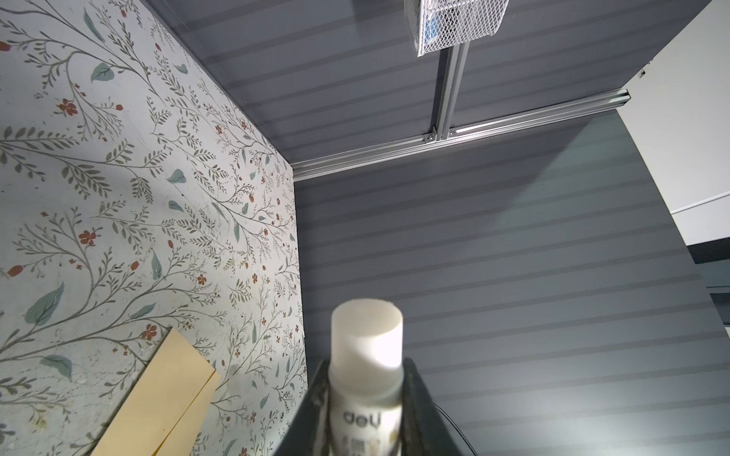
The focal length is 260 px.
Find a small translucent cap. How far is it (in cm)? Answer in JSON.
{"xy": [366, 363], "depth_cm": 7.3}
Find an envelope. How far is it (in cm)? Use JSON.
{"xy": [158, 418], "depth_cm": 26.3}
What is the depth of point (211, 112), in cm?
43.5
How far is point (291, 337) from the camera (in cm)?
58.1
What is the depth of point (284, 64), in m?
0.485
